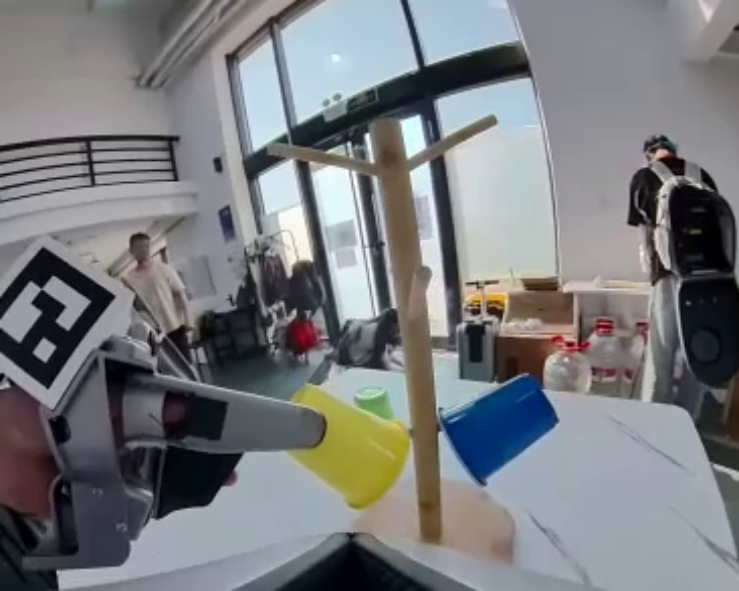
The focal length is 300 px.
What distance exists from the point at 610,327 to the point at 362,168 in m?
2.161

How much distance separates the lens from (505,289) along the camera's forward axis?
2237mm

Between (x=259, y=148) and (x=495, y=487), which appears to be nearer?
(x=495, y=487)

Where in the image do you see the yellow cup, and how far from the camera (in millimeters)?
(354, 444), 169 millimeters

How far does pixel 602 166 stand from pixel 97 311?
278.3 centimetres

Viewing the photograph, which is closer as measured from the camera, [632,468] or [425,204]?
[632,468]

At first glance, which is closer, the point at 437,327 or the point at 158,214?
the point at 437,327

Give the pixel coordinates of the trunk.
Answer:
(408,323)

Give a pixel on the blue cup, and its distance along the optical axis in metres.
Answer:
(499, 428), 0.194 metres

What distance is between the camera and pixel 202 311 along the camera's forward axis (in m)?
4.389

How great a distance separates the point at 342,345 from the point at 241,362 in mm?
2309

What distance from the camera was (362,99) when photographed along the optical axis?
3.108 metres

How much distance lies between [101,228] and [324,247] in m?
3.384

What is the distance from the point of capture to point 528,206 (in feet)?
8.380

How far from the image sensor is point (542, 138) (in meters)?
2.403

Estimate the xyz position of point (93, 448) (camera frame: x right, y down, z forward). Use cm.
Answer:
(-12.0, 5.8, 9.1)

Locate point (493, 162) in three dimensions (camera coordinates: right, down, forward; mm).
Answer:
(1079, -1211, 2658)

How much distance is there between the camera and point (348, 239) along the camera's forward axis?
356.2 cm

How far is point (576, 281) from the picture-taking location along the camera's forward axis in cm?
208.4

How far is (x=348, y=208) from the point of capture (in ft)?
11.438
